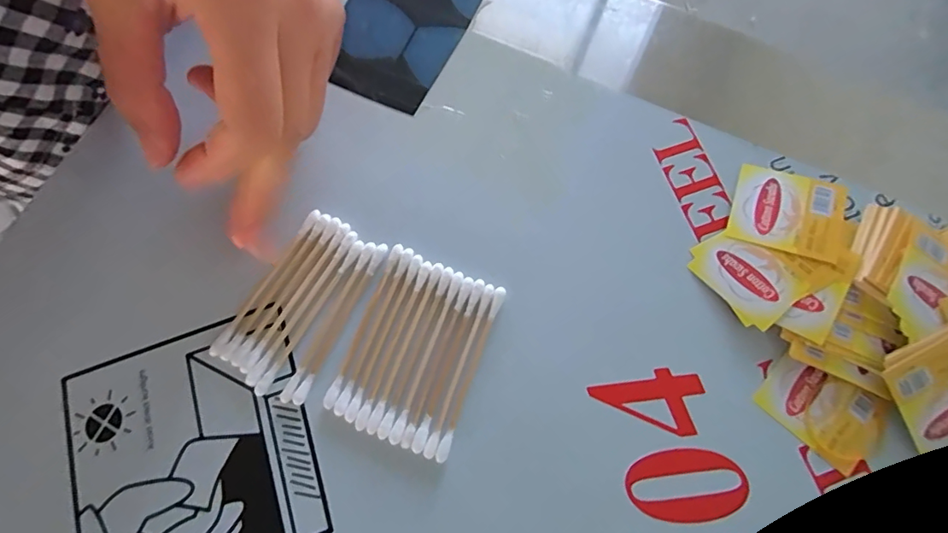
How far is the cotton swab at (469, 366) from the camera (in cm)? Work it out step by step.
Endpoints: (498, 287), (435, 460)
Physical span ≈ 7.2 cm
Apparent span = √((498 - 435)² + (460 - 287)²) = 184 px
Focal length ≈ 500 px
Depth = focal length × physical span / apparent span = 500 × 7.2 / 184 = 19.6 cm
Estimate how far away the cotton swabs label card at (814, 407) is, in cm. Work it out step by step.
Endpoints: (760, 385), (876, 446)
Physical span ≈ 5.2 cm
Apparent span = √((876 - 760)² + (446 - 385)²) = 131 px
Depth = focal length × physical span / apparent span = 500 × 5.2 / 131 = 19.8 cm
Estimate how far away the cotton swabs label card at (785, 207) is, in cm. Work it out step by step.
Endpoints: (733, 197), (844, 225)
Physical span ≈ 5.0 cm
Apparent span = √((844 - 733)² + (225 - 197)²) = 114 px
Depth = focal length × physical span / apparent span = 500 × 5.0 / 114 = 21.9 cm
